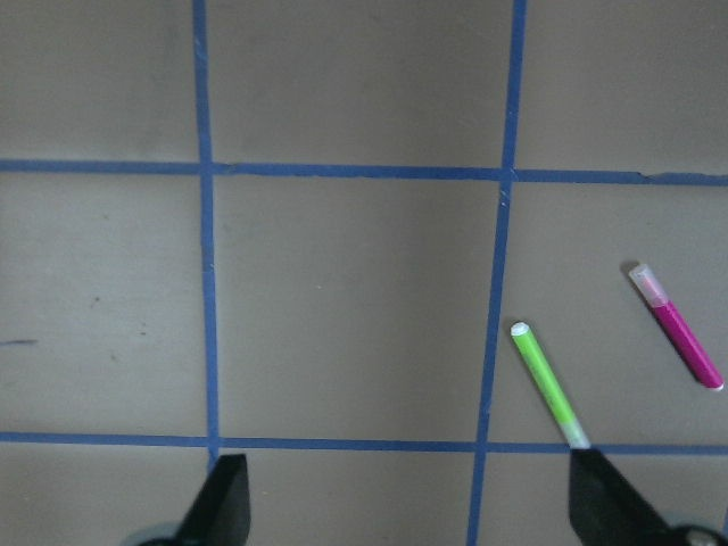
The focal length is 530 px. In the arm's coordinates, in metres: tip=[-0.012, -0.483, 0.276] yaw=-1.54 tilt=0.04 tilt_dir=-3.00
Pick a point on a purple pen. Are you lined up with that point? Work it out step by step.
Purple pen: pixel (666, 312)
Going straight down, the gripper lands at: (379, 289)
Error right in the picture ~ 0.235 m
Error up in the picture ~ -0.021 m
Picture right, in the arm's axes = (cos(yaw), sin(yaw)) = (cos(-1.54), sin(-1.54)) = (0.031, -1.000)
Picture up, in the arm's axes = (-sin(yaw), cos(yaw)) = (1.000, 0.031)
Move = error right * picture right + error up * picture up = 0.235 * (0.031, -1.000) + (-0.021) * (1.000, 0.031) = (-0.014, -0.236) m
Goal = tip + move = (-0.012, -0.483) + (-0.014, -0.236) = (-0.026, -0.719) m
Length of the move = sqrt((-0.014)**2 + (-0.236)**2) = 0.236 m
Lined up (within 0.02 m)? 0.236 >= 0.02, so no
